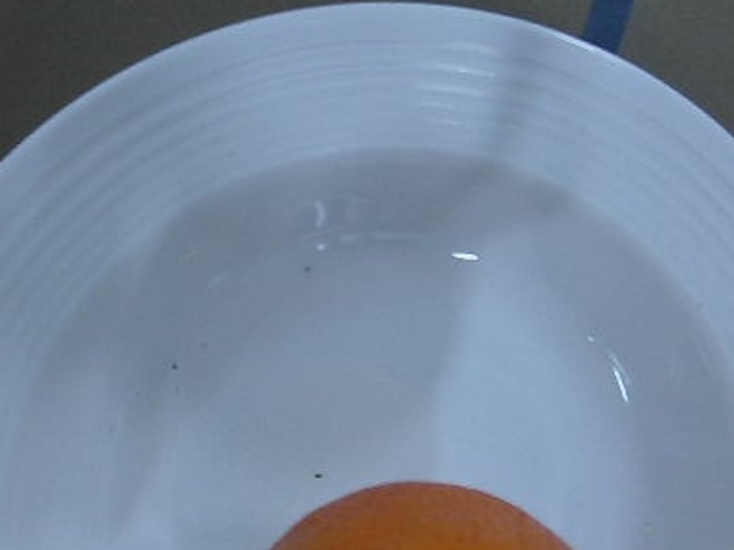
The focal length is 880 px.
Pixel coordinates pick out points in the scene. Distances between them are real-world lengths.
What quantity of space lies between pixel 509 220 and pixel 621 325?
0.04 meters

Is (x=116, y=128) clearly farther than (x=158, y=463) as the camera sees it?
No

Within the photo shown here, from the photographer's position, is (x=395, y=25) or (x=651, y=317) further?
(x=651, y=317)

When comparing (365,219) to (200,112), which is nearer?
(200,112)

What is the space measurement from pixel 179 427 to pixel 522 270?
8.5cm

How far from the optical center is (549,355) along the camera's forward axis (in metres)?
0.21

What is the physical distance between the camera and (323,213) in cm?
19.0

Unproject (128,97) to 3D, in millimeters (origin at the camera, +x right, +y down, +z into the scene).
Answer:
(-45, -34, 167)

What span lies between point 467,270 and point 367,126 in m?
0.04

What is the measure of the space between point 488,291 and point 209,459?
2.95 inches

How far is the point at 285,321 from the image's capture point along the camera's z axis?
202mm

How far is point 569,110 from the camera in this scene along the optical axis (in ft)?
0.60

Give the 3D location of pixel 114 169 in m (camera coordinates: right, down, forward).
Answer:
(-0.049, -0.020, 0.170)

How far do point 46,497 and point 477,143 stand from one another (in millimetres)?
117

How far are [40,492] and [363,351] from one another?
0.08 meters

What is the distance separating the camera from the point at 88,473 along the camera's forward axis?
18.9 cm

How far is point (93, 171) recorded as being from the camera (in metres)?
0.17

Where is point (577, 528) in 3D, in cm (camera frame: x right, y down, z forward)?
(5.0, 6.1, 21.1)

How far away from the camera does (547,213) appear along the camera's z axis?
19.1 centimetres

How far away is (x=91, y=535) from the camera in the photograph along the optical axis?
190mm

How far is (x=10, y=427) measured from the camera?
17.7 cm
